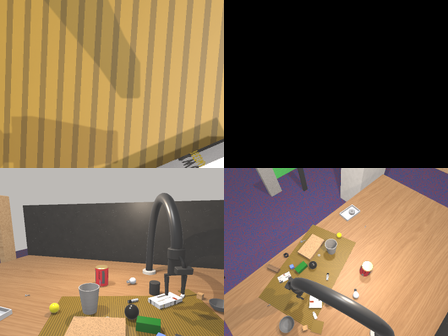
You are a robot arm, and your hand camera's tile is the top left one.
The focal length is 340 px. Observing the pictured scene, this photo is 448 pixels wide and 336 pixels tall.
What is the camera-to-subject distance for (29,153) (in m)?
0.184

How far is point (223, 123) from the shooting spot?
181 millimetres

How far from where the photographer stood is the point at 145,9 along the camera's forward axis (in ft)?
0.565

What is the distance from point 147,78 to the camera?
0.178m

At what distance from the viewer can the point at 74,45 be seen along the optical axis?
175 millimetres

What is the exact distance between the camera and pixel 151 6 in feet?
0.564

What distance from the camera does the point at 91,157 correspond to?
184mm
